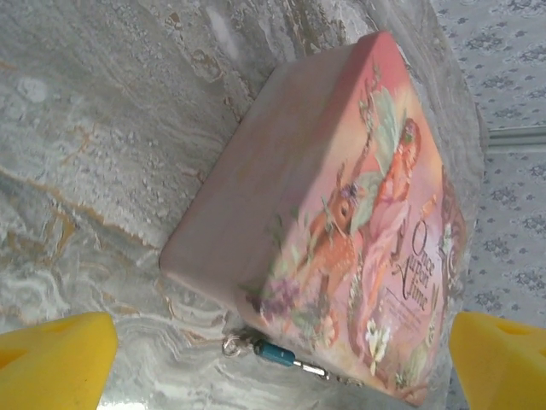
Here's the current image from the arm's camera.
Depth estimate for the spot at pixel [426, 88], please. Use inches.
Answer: 17.7 in.
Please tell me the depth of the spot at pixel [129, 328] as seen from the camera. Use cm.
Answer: 18.2 cm.
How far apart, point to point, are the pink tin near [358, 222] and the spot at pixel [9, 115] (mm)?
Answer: 169 mm.
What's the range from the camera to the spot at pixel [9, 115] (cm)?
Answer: 13.8 cm.
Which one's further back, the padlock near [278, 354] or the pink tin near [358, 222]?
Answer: The padlock.
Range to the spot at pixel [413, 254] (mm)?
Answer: 242 mm.
